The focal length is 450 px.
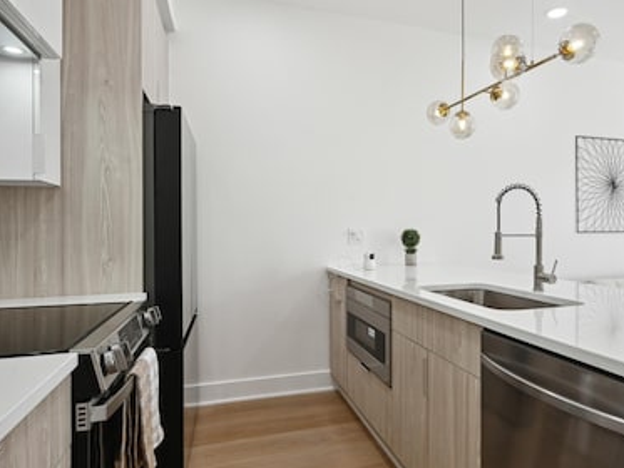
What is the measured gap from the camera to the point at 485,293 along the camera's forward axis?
209 cm

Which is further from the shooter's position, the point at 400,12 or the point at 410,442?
the point at 400,12

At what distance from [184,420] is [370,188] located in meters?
2.03

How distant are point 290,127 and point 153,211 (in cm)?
151

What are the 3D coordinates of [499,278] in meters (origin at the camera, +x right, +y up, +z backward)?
(0.99, -0.23, -2.24)

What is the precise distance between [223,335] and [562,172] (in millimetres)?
3199

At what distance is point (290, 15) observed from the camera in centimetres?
333

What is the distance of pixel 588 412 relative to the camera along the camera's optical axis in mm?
895

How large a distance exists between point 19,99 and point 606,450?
83.0 inches

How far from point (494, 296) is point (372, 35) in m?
2.33

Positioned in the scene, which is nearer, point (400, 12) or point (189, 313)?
point (189, 313)

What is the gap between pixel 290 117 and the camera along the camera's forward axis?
3288 mm

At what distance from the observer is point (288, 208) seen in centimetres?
327

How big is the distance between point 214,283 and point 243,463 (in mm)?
1233

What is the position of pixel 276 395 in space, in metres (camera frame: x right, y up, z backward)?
(-0.23, -1.14, -3.18)

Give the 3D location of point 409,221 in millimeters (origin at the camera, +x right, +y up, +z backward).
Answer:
(776, 95, -3458)

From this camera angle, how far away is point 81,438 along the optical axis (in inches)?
43.9

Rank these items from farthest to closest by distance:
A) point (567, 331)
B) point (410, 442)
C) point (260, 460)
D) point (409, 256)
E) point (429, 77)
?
point (429, 77) > point (409, 256) > point (260, 460) > point (410, 442) > point (567, 331)

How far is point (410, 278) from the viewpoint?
2.41 meters

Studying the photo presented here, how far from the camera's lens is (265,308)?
321 centimetres

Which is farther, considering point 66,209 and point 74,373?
point 66,209

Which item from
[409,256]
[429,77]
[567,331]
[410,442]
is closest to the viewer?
[567,331]

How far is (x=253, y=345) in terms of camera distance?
3184mm
